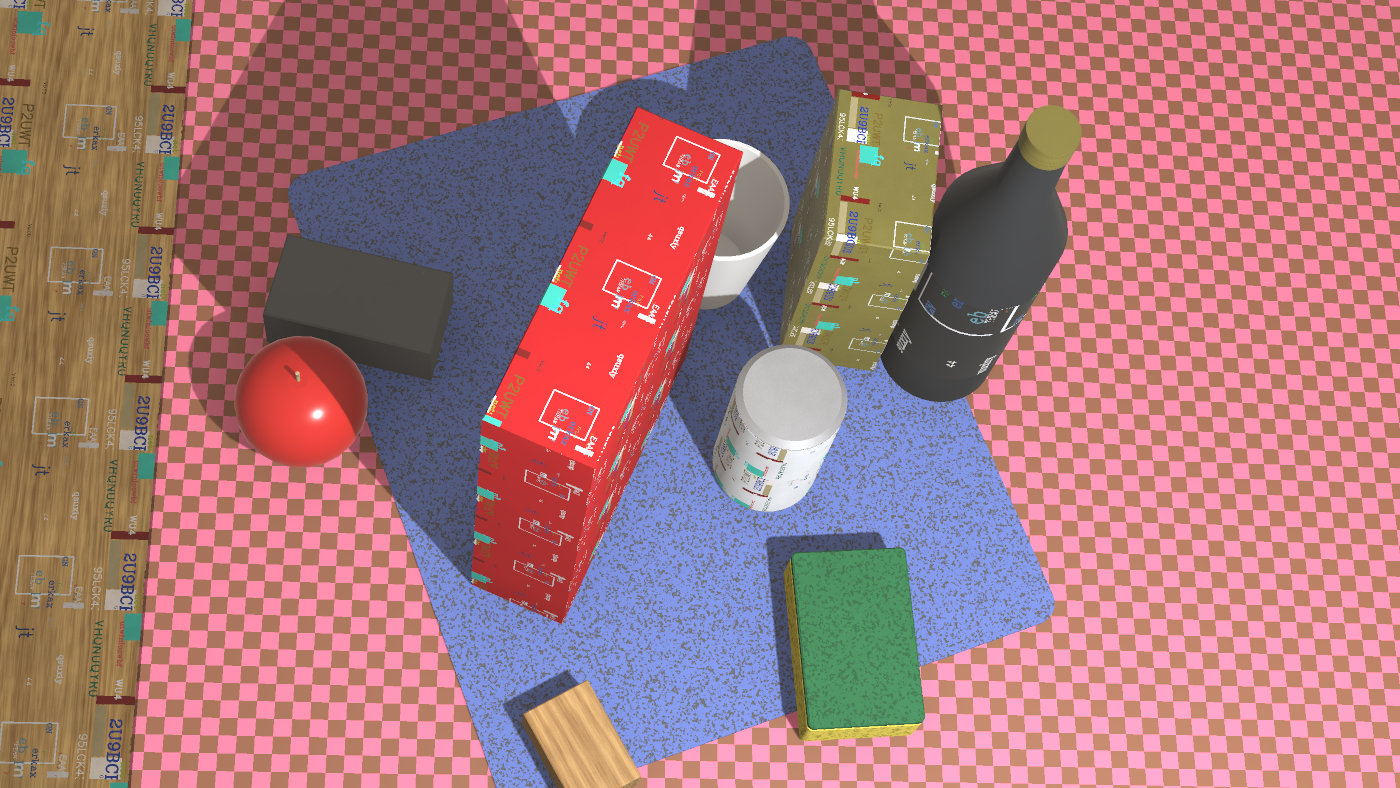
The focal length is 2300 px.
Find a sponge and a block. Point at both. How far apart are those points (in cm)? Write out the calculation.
Sponge: at (853, 644), depth ≈ 137.3 cm
Block: at (580, 742), depth ≈ 134.5 cm
Difference in the image plane ≈ 17.0 cm
Depth difference = 137.3 − 134.5 = 2.8 cm
Total distance = √(difference in the image plane² + depth difference²) = √(17.0² + 2.8²) = 17.2 cm
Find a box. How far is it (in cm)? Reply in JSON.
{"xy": [862, 227], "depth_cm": 131.4}
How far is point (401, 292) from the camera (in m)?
1.414
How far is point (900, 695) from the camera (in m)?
1.365
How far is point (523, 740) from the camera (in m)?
1.368
